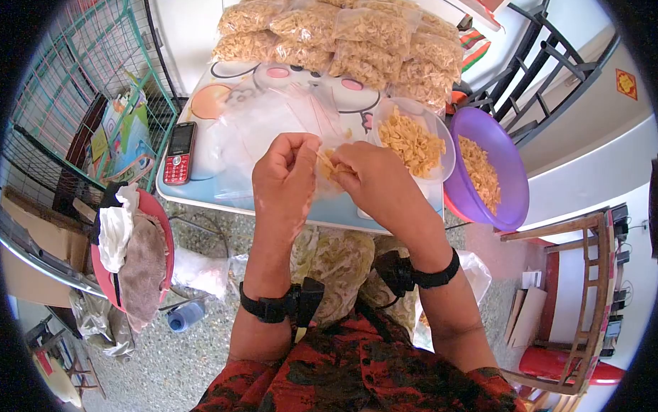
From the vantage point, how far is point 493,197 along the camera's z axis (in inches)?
21.90

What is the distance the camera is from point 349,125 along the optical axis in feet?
1.389

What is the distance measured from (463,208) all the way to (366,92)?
37.7 cm

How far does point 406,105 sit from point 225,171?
42.6 cm

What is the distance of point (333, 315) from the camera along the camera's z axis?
0.350m

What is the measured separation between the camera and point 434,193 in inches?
15.99

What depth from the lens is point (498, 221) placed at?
413 millimetres

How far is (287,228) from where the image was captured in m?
0.213

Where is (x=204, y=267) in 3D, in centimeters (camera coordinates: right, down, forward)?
(-44.1, 21.8, 66.9)

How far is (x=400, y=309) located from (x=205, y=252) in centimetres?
74.7

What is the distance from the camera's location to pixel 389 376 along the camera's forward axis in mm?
200

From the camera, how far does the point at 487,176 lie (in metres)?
0.533

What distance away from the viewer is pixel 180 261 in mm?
638

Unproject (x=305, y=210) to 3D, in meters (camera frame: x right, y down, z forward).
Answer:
(-0.024, 0.004, 0.222)

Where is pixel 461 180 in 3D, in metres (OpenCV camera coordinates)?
(0.300, -0.057, 0.433)
